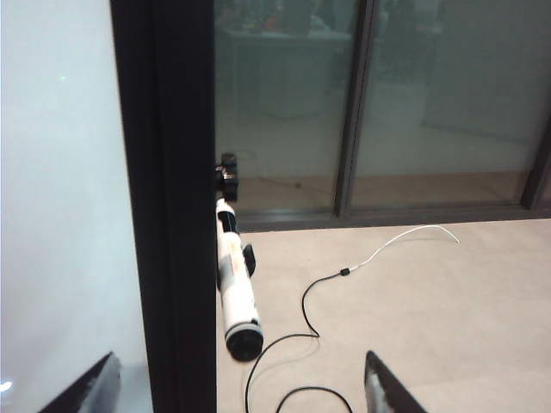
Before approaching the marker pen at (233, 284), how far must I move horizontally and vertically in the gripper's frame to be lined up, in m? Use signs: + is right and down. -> [-0.015, 0.046]
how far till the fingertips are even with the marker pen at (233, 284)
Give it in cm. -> 7.5
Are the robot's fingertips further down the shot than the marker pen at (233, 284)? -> yes
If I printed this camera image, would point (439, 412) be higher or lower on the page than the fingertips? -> lower
